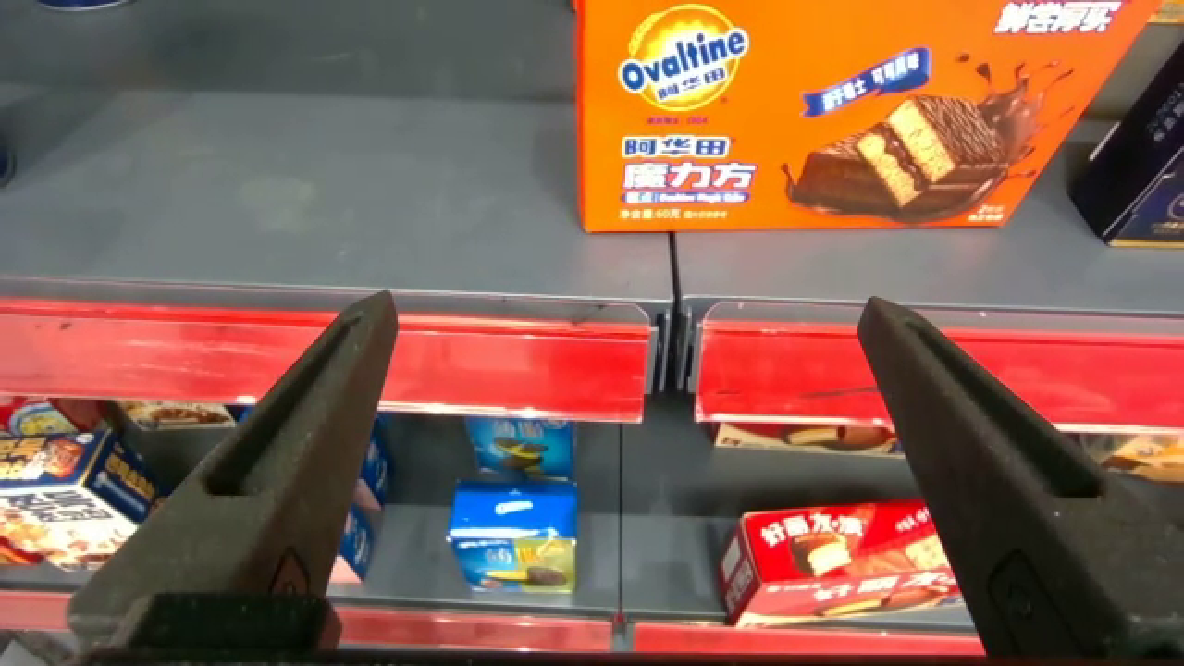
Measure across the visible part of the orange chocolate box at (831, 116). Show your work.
Actual size: about 19.1 cm
Edge pixels: (578, 116), (1079, 116)
Apparent size = 1079 - 578 = 501 px
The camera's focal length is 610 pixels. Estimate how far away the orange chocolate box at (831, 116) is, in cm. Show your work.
Distance = focal length * actual size / apparent size = 610 * 19.1 / 501 = 23.3 cm
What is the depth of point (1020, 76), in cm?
21.7
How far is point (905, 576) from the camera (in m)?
0.483
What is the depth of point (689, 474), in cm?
63.1
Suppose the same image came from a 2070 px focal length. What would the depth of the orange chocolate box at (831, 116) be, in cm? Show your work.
Distance = focal length * actual size / apparent size = 2070 * 19.1 / 501 = 78.9 cm
